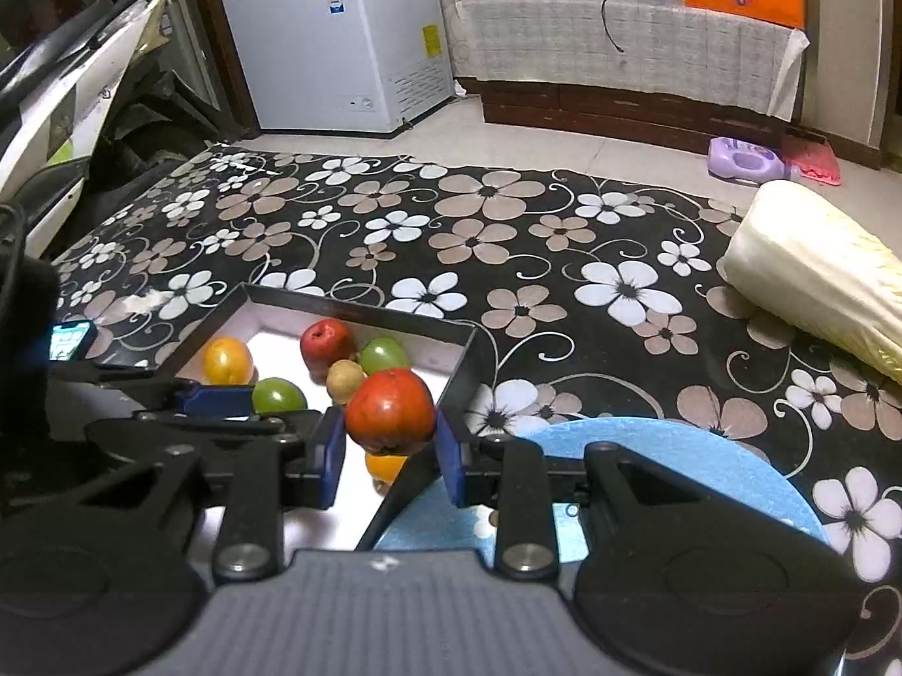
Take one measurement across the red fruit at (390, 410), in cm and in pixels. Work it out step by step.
Actual size ≈ 2.6 cm
Edge pixels: (390, 369), (390, 454)
Apparent size = 454 - 369 = 85 px
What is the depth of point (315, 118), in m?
2.035
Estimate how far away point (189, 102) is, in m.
1.280
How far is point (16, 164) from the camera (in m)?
0.838
